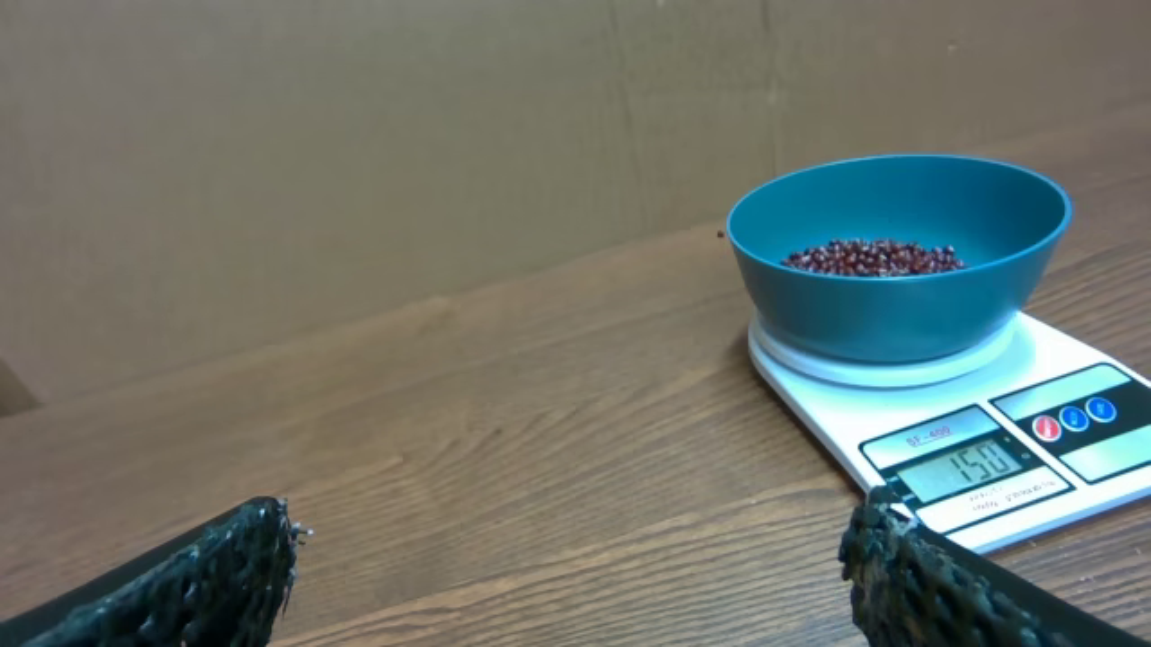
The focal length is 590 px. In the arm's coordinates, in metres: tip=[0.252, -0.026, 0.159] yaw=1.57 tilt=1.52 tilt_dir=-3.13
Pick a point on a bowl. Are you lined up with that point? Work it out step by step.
Bowl: at (977, 205)
Where the gripper would land if lowered straight down: below the image
Gap right in the image ≈ 0.228 m
Gap up in the image ≈ 0.274 m
Image right, in the arm's axes = (cos(yaw), sin(yaw)) = (cos(1.57), sin(1.57)) = (0.001, 1.000)
Image up, in the arm's axes = (-sin(yaw), cos(yaw)) = (-1.000, 0.001)
Move = gap right × image right + gap up × image up = 0.228 × (0.001, 1.000) + 0.274 × (-1.000, 0.001) = (-0.274, 0.228) m
Goal = tip + move = (0.252, -0.026) + (-0.274, 0.228) = (-0.022, 0.202) m
Length of the move = √((-0.274)² + 0.228²) = 0.356 m
Lined up (within 0.02 m)? 0.356 ≥ 0.02, so no
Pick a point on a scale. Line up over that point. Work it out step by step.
Scale: at (1000, 430)
Where the gripper would land if lowered straight down: below the image
Gap right in the image ≈ 0.176 m
Gap up in the image ≈ 0.151 m
Image right, in the arm's axes = (cos(yaw), sin(yaw)) = (cos(1.57), sin(1.57)) = (0.001, 1.000)
Image up, in the arm's axes = (-sin(yaw), cos(yaw)) = (-1.000, 0.001)
Move = gap right × image right + gap up × image up = 0.176 × (0.001, 1.000) + 0.151 × (-1.000, 0.001) = (-0.151, 0.176) m
Goal = tip + move = (0.252, -0.026) + (-0.151, 0.176) = (0.101, 0.150) m
Length of the move = √((-0.151)² + 0.176²) = 0.232 m
Lined up to begin with (within 0.02 m)? 0.232 ≥ 0.02, so no
